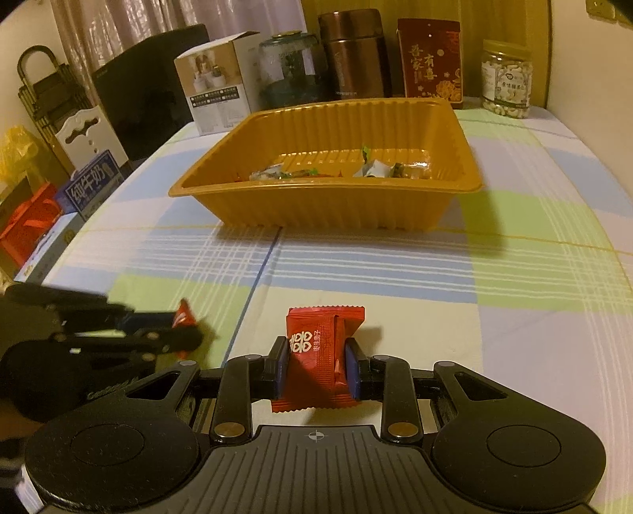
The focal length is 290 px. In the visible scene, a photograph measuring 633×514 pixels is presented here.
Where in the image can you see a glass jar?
[291, 71]

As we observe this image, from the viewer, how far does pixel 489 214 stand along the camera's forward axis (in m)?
0.244

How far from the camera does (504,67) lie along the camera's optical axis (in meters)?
0.330

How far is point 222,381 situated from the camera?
0.077m

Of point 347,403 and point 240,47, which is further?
point 240,47

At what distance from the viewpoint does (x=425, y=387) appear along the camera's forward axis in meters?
0.084

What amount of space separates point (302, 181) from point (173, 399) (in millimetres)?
178

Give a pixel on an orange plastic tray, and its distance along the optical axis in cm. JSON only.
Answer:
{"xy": [328, 206], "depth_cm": 23.5}

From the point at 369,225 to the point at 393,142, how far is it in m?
0.162

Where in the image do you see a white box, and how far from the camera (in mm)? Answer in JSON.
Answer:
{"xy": [216, 95], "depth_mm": 456}

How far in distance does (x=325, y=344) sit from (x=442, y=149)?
0.802 ft

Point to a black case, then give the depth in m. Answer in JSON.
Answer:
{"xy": [150, 91], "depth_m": 0.631}

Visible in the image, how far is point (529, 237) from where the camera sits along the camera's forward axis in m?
0.217

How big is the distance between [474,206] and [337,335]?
20.7 cm

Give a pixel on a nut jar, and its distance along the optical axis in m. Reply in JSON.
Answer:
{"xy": [506, 79], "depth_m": 0.343}

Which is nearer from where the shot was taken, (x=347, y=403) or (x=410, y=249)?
(x=347, y=403)

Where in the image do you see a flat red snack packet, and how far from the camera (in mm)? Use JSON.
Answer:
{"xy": [321, 356], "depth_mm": 128}

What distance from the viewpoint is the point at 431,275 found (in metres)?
0.213

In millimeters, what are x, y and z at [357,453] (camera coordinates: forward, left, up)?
(51, -8, -36)

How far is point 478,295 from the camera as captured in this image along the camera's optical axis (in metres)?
0.193

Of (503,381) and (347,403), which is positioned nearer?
(347,403)

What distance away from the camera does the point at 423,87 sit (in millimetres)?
412

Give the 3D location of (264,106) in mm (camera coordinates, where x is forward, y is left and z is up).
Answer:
(501, 102, 324)
